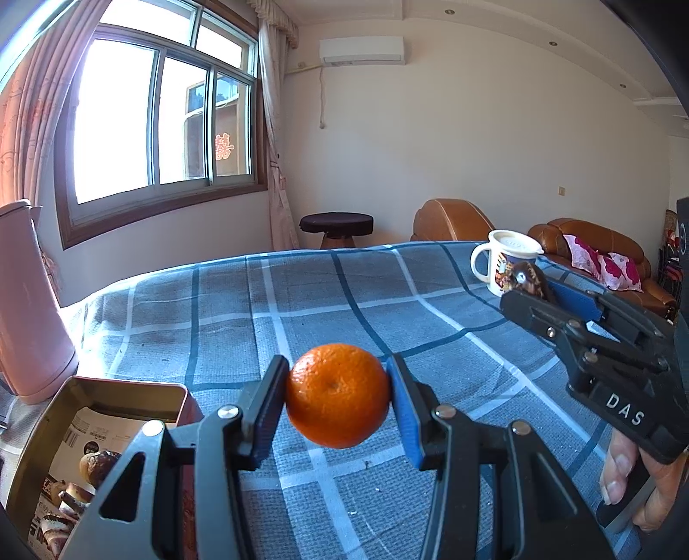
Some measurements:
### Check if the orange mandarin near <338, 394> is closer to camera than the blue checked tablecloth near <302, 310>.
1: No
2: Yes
2

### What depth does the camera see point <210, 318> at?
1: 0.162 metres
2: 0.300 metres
2

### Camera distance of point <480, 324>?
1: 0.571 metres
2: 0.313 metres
2

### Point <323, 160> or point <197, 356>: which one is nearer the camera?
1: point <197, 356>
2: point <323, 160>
1

